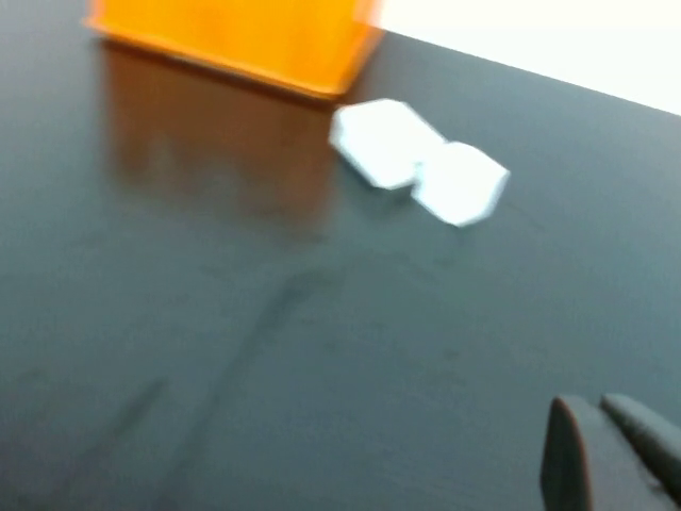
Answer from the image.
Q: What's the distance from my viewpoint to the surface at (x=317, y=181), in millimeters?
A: 393
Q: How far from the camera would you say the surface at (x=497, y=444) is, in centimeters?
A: 27.7
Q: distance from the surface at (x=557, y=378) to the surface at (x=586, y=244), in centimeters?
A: 11.3
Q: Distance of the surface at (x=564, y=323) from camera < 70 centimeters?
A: yes
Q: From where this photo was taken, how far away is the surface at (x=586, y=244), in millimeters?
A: 389
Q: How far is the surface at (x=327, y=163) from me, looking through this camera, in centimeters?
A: 40.9
